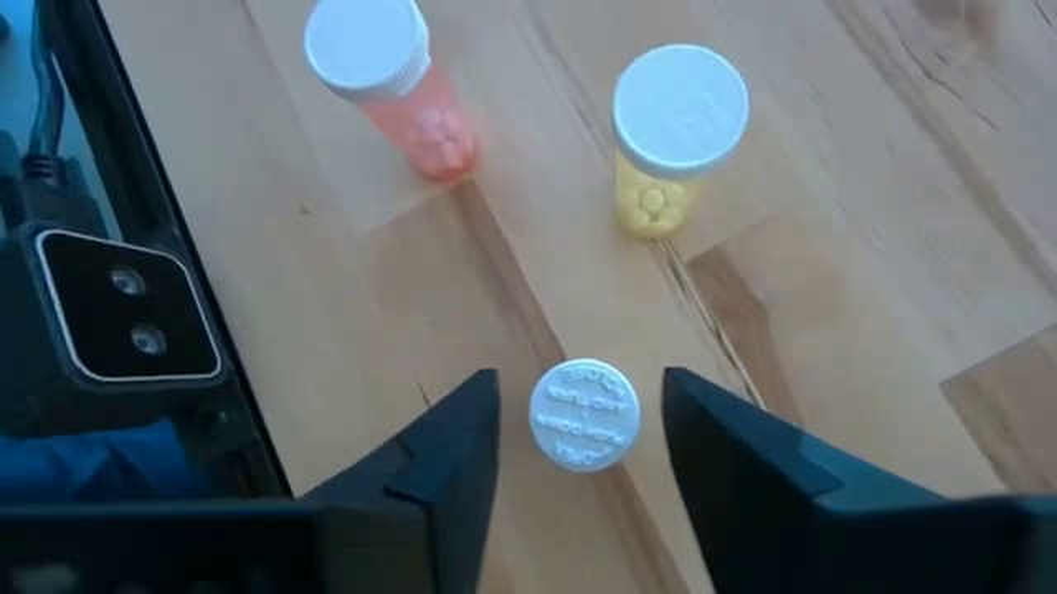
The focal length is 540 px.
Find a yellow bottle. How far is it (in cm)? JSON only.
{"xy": [671, 136], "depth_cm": 10.3}
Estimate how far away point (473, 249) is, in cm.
16.7
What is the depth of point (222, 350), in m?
0.160
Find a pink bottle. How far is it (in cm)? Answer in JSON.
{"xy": [393, 86], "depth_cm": 11.6}
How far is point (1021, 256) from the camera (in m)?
0.149
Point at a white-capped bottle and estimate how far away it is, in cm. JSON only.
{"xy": [582, 411], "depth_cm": 10.9}
